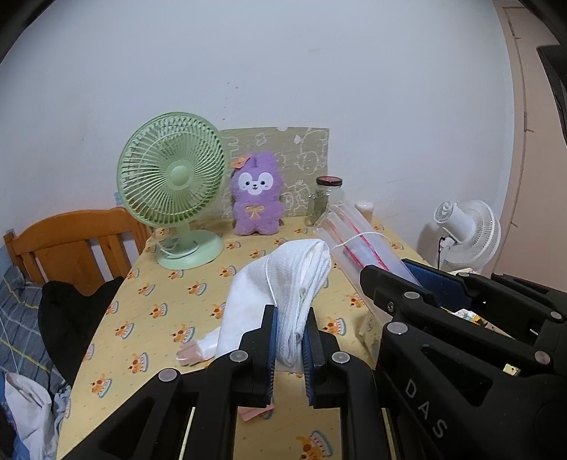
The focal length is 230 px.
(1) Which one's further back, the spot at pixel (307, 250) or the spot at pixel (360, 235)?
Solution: spot at pixel (360, 235)
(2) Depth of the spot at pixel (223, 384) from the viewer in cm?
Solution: 5.7
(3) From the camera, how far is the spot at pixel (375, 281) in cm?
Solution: 11.4
